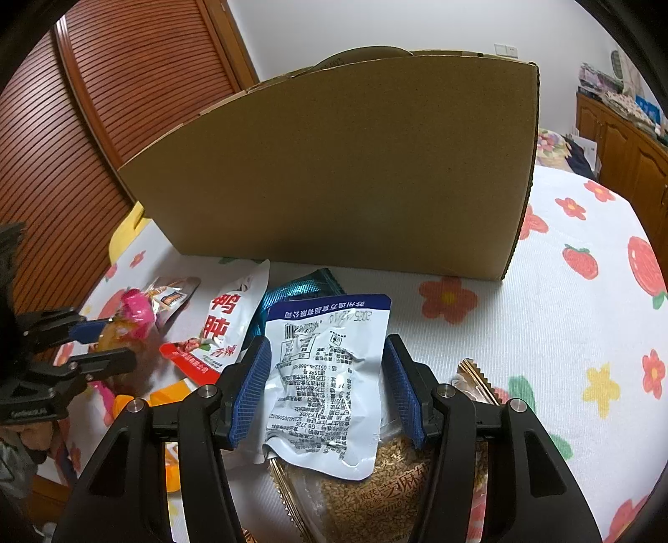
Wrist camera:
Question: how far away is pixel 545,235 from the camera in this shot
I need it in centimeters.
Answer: I'd say 14.0 cm.

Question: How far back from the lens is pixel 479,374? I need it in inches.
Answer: Maybe 3.7 in.

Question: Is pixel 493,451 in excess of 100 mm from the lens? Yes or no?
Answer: no

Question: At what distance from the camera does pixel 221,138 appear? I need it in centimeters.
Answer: Approximately 11.3 cm.

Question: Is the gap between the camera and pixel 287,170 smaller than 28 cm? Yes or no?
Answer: yes

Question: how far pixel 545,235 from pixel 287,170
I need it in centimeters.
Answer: Somewhere around 18.6 cm.

